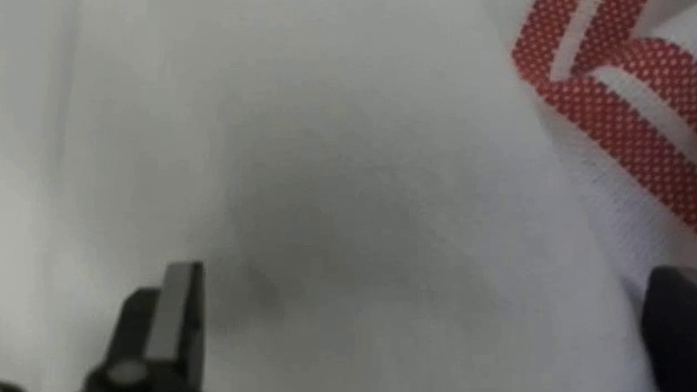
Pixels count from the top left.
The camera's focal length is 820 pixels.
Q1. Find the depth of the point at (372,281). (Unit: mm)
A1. Somewhere near 168 millimeters.

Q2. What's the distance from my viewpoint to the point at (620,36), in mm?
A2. The camera is 161 millimeters from the point at (620,36).

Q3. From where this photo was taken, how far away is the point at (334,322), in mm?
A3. Depth: 172 millimeters.

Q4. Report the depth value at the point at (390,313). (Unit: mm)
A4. Depth: 169 millimeters.

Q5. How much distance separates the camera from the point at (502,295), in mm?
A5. It's about 163 millimeters away.

